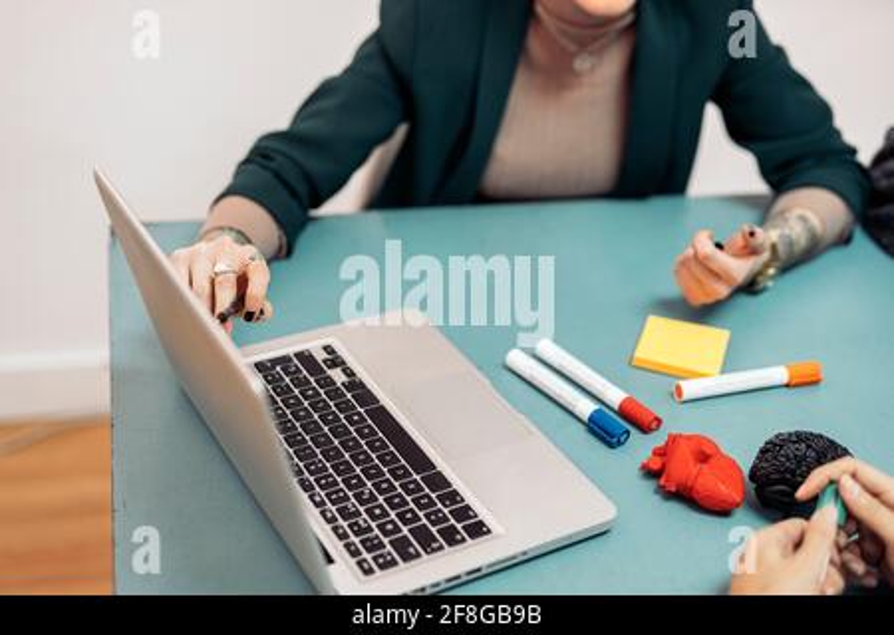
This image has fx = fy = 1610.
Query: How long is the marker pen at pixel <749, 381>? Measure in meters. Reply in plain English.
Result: 0.12 m, roughly.
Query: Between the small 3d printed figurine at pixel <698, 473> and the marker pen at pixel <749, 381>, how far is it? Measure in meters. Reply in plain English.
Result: Around 0.15 m.
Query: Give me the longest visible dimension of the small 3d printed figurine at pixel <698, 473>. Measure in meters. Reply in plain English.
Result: Roughly 0.08 m at its longest.
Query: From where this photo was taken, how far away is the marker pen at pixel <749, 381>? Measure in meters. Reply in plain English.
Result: Roughly 1.32 m from the viewpoint.
